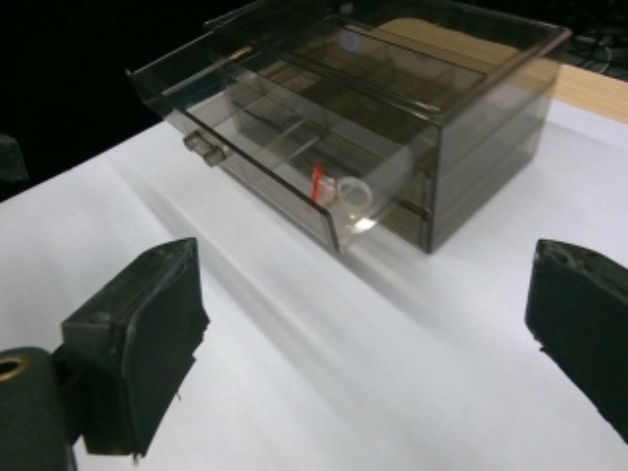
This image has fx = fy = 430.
### Looking at this photo, is the surface at (552,283) farther from the camera than the surface at (479,330)? (yes/no)
no

### i need the depth for the surface at (10,238)
Measure in cm.
Roughly 36.4 cm.

### The surface at (450,326) is how far from the camera (cm)?
I'd estimate 24.8 cm.

